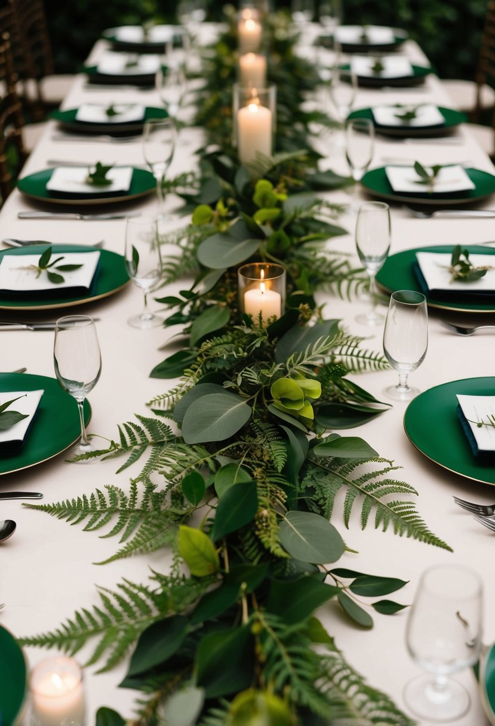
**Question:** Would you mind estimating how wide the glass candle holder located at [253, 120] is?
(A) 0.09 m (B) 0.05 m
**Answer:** (A) 0.09 m

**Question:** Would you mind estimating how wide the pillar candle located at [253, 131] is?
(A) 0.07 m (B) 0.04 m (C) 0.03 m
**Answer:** (A) 0.07 m

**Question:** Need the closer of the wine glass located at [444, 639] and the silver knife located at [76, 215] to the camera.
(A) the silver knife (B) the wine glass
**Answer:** (B) the wine glass

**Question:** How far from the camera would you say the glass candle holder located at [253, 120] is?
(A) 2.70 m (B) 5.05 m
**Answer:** (A) 2.70 m

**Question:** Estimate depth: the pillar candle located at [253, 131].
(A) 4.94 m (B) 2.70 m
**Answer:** (B) 2.70 m

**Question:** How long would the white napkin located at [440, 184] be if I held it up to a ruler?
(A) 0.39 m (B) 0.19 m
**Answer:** (B) 0.19 m

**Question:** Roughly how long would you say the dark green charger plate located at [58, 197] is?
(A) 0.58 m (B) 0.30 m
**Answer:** (B) 0.30 m

